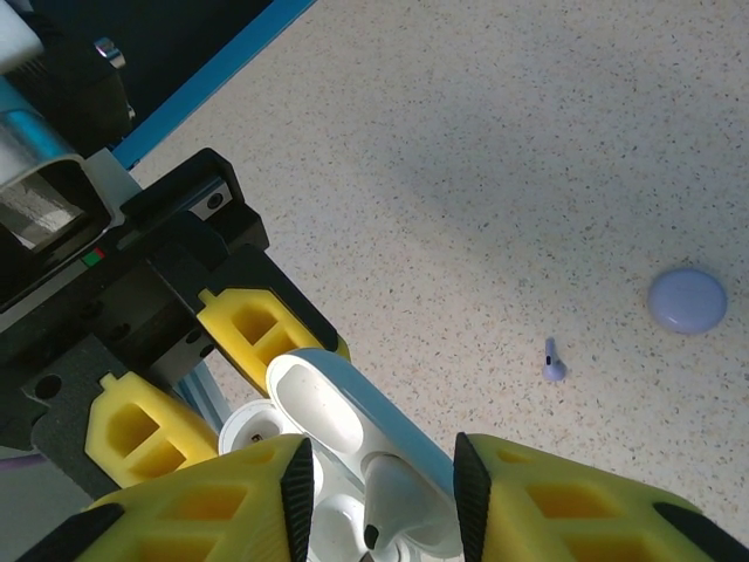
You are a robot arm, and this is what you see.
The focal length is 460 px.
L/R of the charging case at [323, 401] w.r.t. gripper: Left
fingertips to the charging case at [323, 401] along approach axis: 0.020 m
